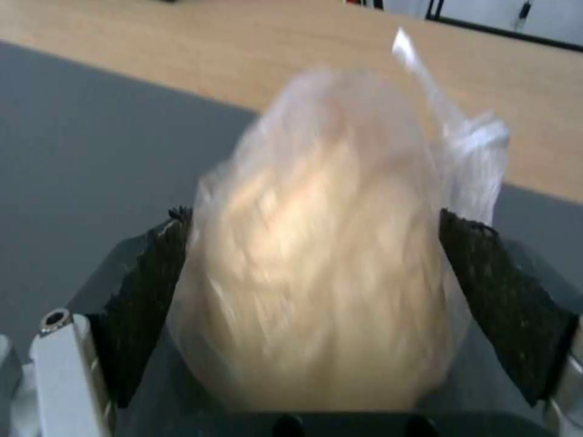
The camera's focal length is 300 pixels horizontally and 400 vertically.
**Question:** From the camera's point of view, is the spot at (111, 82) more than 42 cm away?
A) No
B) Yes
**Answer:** A

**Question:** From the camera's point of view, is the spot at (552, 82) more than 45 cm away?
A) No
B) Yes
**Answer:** A

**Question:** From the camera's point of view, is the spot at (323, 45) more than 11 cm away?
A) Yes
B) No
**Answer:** A

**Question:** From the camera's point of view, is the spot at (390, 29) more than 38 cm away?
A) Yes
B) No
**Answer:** B

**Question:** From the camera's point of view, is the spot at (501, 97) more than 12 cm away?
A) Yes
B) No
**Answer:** A

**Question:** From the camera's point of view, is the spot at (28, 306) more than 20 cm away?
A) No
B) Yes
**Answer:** A

